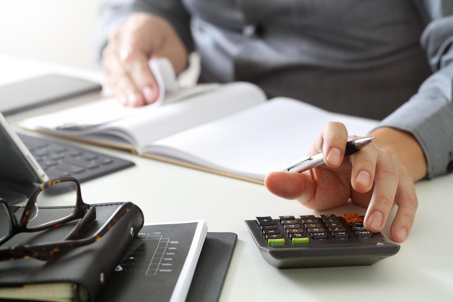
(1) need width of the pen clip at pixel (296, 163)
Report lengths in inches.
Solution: ~0.2 inches
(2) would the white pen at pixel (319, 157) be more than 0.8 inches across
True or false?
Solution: False
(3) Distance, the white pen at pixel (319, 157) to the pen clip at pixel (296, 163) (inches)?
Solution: ~1.2 inches
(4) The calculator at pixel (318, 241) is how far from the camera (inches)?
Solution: ~19.7 inches
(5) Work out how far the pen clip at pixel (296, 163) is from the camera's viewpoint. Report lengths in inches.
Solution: ~22.4 inches
